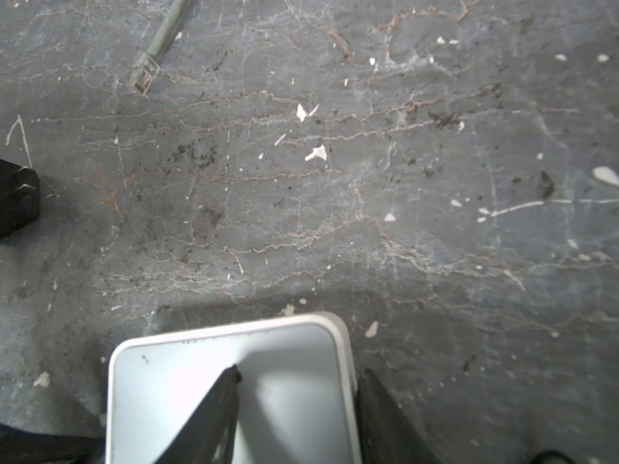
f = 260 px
What distance is the switch at x=183, y=402 from the camera at? Reply in plain English. -> 4.0 inches, roughly.
What distance is pixel x=565, y=178 from the camera at? Reply in plain English. -> 4.1 inches, roughly.
What distance is pixel x=57, y=413 from the camera at? Reply in plain English. -> 5.4 inches, roughly.
